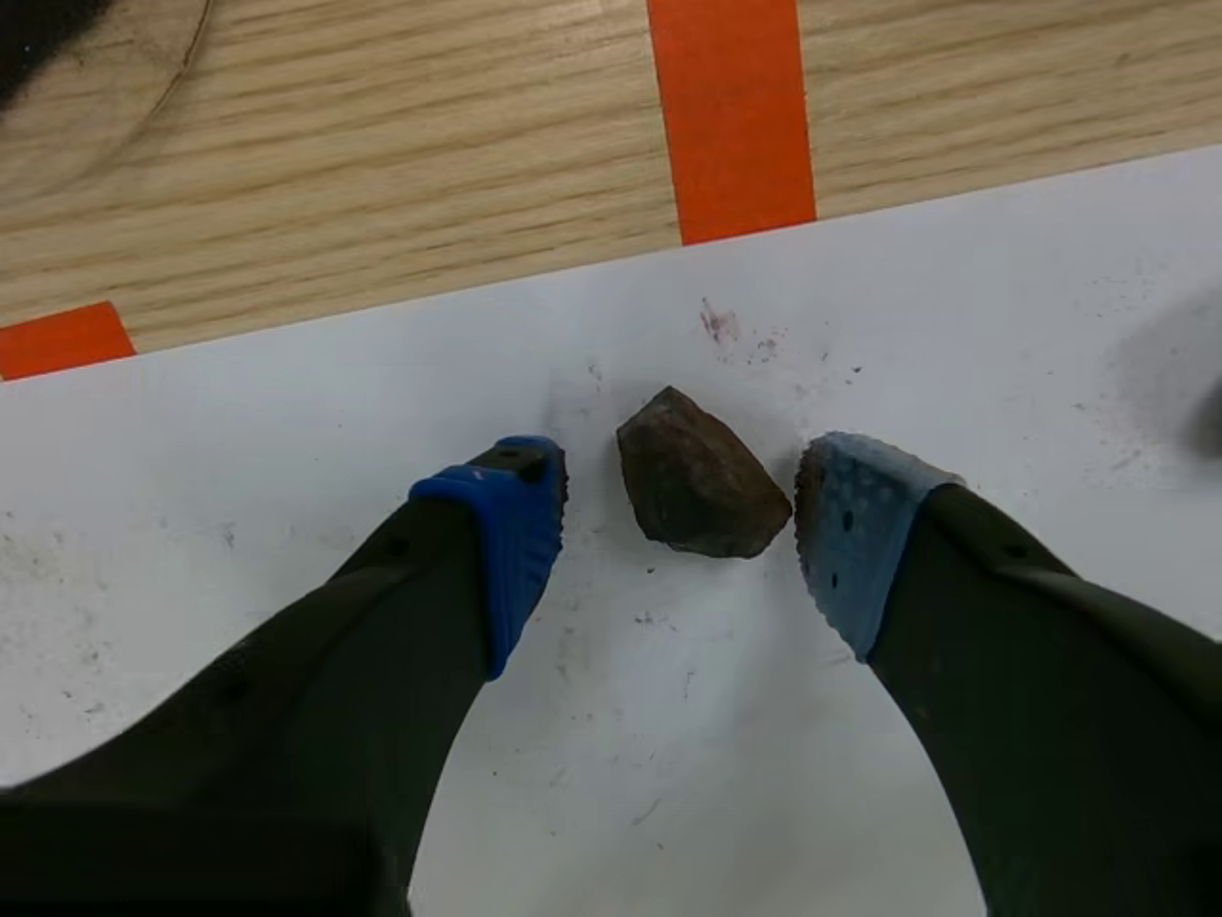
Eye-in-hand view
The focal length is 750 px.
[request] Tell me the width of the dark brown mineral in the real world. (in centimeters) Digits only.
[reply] 2.7
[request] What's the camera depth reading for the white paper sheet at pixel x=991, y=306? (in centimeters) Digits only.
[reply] 11.3
